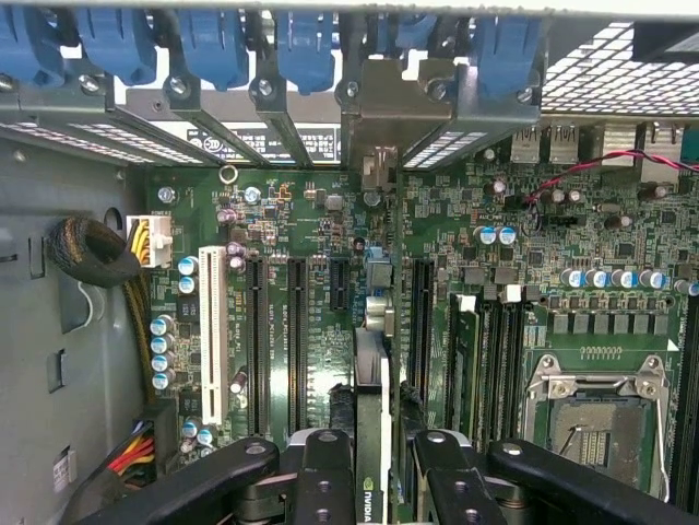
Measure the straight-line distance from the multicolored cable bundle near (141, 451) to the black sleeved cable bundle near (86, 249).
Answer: about 9.7 centimeters
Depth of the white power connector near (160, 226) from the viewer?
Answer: about 19.5 centimeters
